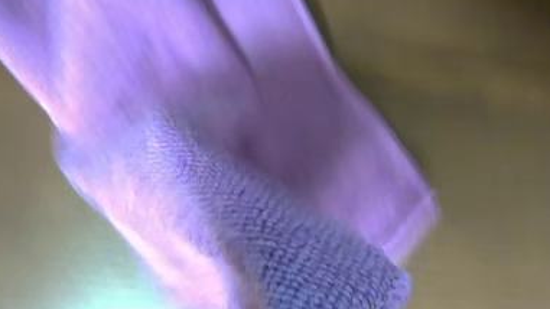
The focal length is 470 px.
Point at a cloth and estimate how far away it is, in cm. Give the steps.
Pixel: (139, 15)
Endpoints: (71, 179), (311, 21)
Size in pixels = sqrt((311 - 71)^2 + (179 - 21)^2) = 287 px
Physical size: about 13.8 cm
Distance from the camera = focal length * physical size / size in pixels = 470 * 13.8 / 287 = 22.6 cm
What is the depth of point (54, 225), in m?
0.222
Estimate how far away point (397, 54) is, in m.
0.231
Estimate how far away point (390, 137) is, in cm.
22.5
